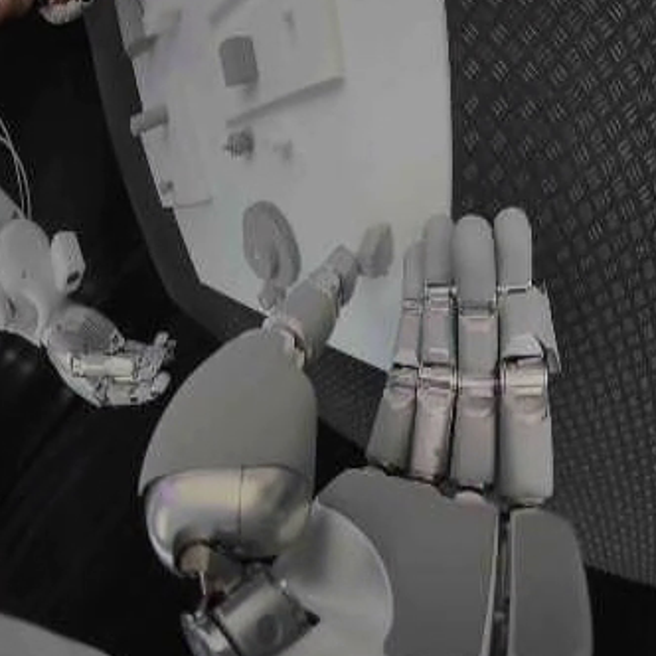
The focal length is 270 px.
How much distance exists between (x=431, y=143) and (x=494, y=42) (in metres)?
0.05

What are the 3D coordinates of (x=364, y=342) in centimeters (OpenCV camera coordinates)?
(2.8, 0.9, 20.5)

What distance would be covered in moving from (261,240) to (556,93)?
0.636ft

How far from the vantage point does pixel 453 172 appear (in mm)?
108

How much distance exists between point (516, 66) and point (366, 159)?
0.08m

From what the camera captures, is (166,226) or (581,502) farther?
(166,226)

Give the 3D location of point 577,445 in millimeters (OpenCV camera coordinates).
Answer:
(163, 65, 124)

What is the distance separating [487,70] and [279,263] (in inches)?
6.67

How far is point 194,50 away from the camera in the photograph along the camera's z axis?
160mm

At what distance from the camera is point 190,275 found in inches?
16.54

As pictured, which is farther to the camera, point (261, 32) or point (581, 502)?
point (581, 502)

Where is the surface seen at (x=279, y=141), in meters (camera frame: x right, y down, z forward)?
(-0.030, -0.088, 0.146)

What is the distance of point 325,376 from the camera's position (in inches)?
11.02

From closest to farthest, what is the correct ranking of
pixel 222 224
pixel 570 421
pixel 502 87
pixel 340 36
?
pixel 502 87, pixel 340 36, pixel 570 421, pixel 222 224

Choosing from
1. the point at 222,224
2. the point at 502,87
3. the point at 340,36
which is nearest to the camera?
the point at 502,87

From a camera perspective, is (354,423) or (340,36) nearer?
(340,36)

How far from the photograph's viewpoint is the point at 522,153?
84 millimetres

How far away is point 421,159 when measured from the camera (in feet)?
0.37

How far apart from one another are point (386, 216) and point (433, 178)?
0.03 meters

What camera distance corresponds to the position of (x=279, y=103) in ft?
0.47

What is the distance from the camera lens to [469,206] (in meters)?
0.11

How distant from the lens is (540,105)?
0.07 metres

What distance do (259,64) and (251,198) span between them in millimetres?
92
